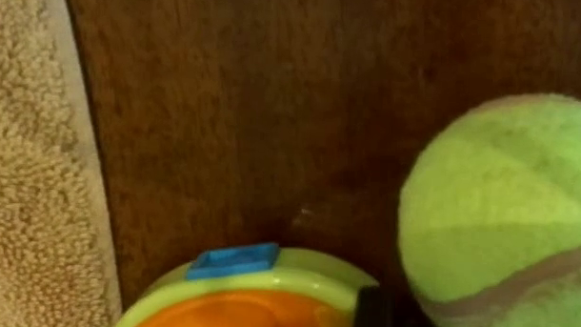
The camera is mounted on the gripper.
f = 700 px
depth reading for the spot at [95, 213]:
20 cm
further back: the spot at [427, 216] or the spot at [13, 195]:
the spot at [13, 195]
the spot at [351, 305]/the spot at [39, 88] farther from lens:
the spot at [39, 88]
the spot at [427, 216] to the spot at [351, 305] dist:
4 cm
